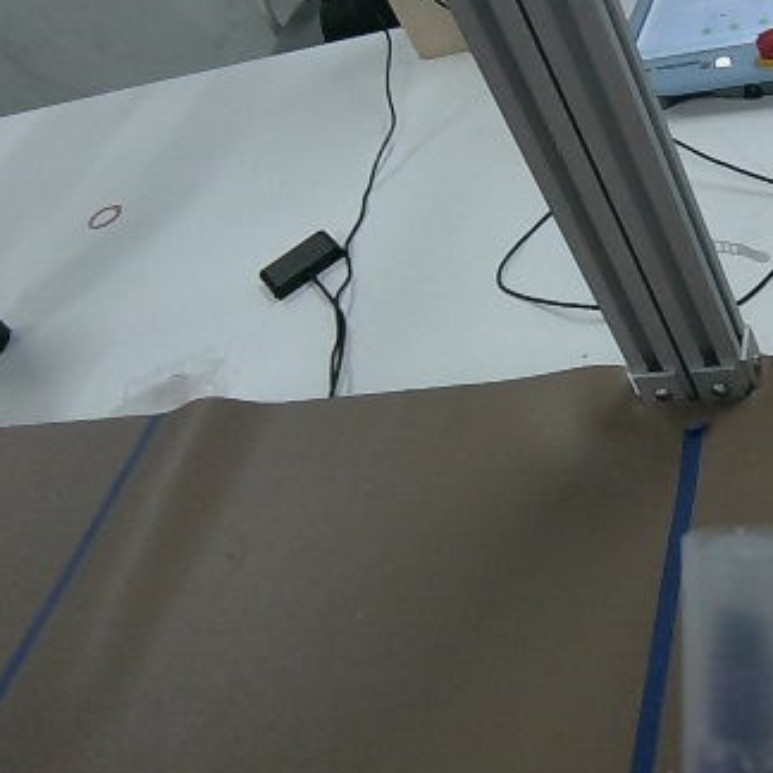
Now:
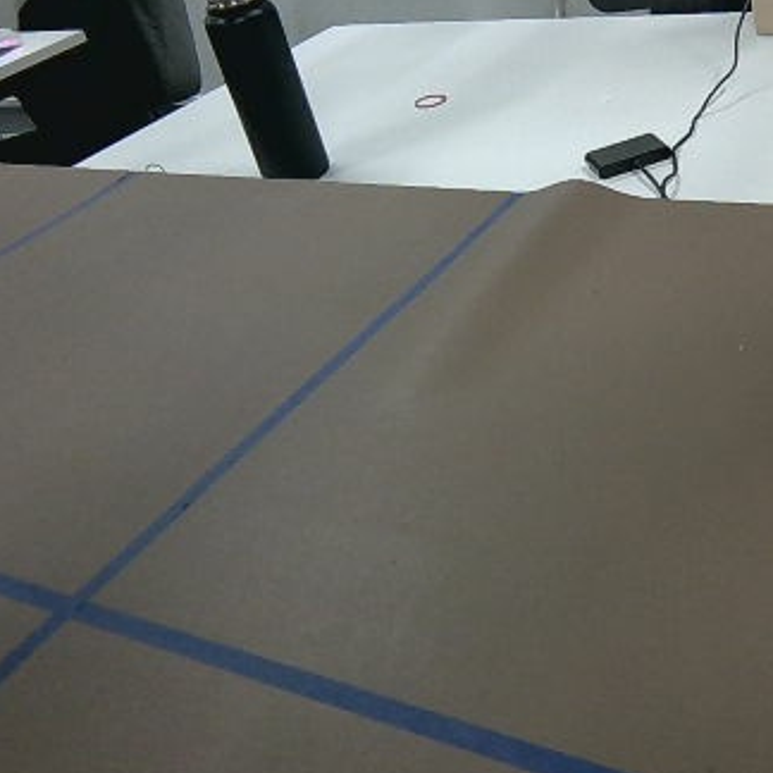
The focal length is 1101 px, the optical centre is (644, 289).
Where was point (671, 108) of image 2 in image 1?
[341, 184]
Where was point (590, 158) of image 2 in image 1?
[265, 277]
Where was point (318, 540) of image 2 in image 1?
out of view
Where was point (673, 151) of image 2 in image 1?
[346, 248]
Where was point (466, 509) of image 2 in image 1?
out of view
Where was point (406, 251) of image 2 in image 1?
[49, 527]
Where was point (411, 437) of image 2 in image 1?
out of view
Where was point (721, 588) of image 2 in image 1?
out of view
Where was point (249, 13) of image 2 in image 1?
out of view
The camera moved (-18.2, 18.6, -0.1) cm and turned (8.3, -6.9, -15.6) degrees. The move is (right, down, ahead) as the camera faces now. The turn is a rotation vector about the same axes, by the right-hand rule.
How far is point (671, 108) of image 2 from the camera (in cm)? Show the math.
In image 1: (341, 184)
Lens distortion: small
Without the rotation = (341, 184) rotated by (-8.3, 6.9, 15.6) degrees = (497, 285)
Disparity in y = 285 - 108 = 177 px
Pixels from centre = 285 - 289 = -4 px
Depth = (focal length × move down - pixels from centre × move ahead) / disparity = (1101 × 18.6 - (-4) × (-0.1)) / 177 = (20478.6 - 0.4) / 177 = 20478.2 / 177 = 115.7 cm
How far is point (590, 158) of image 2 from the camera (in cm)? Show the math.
In image 1: (265, 277)
Lens distortion: small
Without the rotation = (265, 277) rotated by (-8.3, 6.9, 15.6) degrees = (401, 352)
Disparity in y = 352 - 158 = 194 px
Pixels from centre = 352 - 289 = 63 px
Depth = (focal length × move down - pixels from centre × move ahead) / disparity = (1101 × 18.6 - 63 × (-0.1)) / 194 = (20478.6 - (-6.3)) / 194 = 20484.9 / 194 = 105.6 cm
